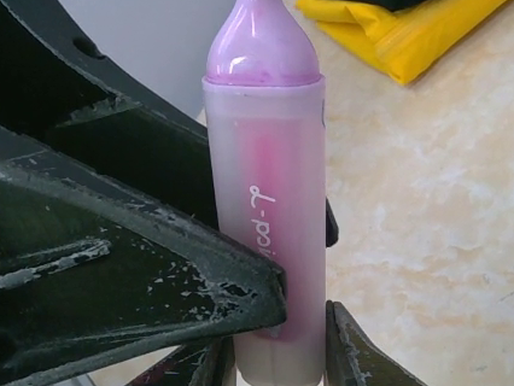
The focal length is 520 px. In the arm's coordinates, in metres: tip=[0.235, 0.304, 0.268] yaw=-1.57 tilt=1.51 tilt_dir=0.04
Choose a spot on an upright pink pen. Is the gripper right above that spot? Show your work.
Upright pink pen: pixel (267, 224)
Where the gripper would land: (284, 313)
Gap right in the image ≈ 0.018 m, ignoring height (the point only appears left of the landing spot because of the viewpoint)
Gap up in the image ≈ 0.002 m
Image right, in the arm's axes = (cos(yaw), sin(yaw)) = (cos(-1.57), sin(-1.57)) = (0.001, -1.000)
Image up, in the arm's axes = (-sin(yaw), cos(yaw)) = (1.000, 0.001)
Move = gap right · image right + gap up · image up = 0.018 · (0.001, -1.000) + 0.002 · (1.000, 0.001) = (0.002, -0.018) m
Goal = tip + move = (0.235, 0.304) + (0.002, -0.018) = (0.237, 0.286) m
Distance to move = √(0.002² + (-0.018)²) = 0.018 m
Lined up (within 0.02 m)? 0.018 < 0.02, so yes
